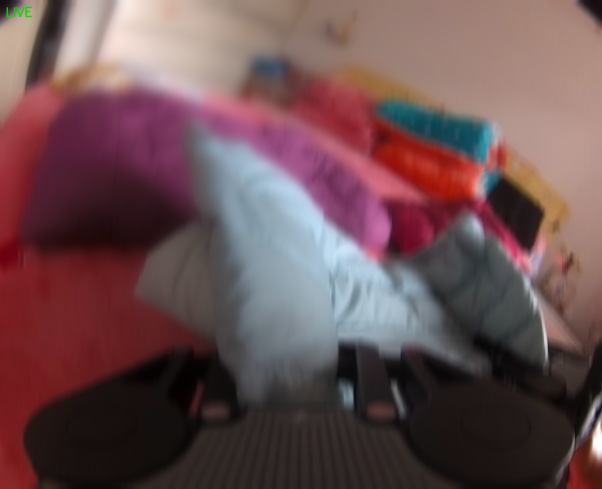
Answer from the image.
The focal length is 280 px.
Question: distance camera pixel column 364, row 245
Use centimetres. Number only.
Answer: 42.5

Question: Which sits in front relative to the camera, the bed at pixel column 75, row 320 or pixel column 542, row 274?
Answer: bed at pixel column 75, row 320

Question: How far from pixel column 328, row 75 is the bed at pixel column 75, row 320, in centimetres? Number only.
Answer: 249.8

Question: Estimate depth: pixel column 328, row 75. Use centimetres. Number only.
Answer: 199.7

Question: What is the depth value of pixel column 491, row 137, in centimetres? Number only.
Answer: 94.4

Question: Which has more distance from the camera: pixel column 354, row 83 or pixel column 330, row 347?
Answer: pixel column 354, row 83

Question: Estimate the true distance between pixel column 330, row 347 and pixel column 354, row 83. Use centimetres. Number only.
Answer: 224.3

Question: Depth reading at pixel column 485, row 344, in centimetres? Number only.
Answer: 23.1

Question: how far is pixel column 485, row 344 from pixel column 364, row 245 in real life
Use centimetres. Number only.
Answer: 24.0

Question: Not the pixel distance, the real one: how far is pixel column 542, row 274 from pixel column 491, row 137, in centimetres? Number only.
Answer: 105.7

